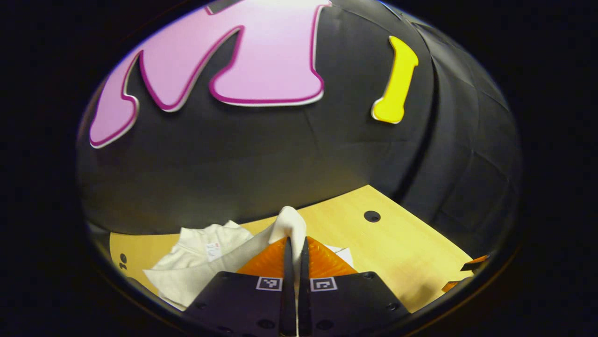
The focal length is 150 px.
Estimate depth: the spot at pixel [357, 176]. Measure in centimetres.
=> 39.4 cm
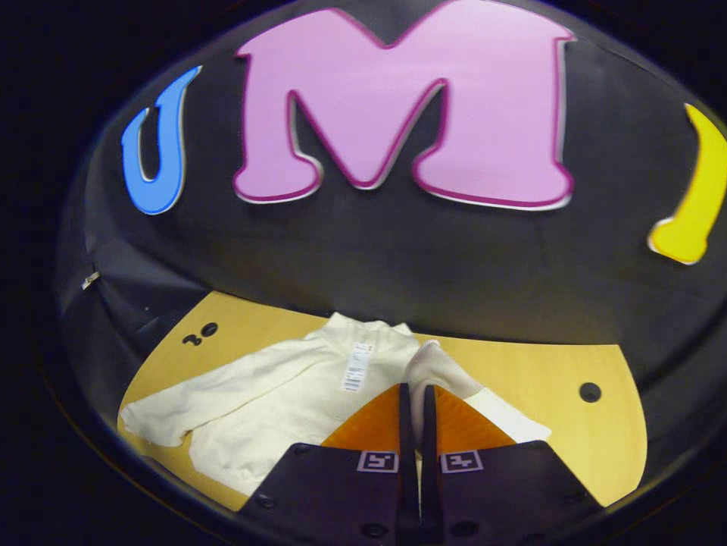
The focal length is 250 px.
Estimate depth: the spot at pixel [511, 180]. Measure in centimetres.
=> 18.8 cm
